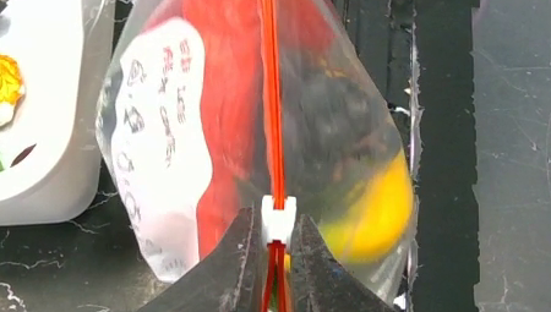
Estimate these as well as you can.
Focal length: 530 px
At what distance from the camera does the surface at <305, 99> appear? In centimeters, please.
17.4 cm
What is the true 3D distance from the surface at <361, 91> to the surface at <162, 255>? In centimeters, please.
9.3 cm
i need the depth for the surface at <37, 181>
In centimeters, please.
27.1 cm
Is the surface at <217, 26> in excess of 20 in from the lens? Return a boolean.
false
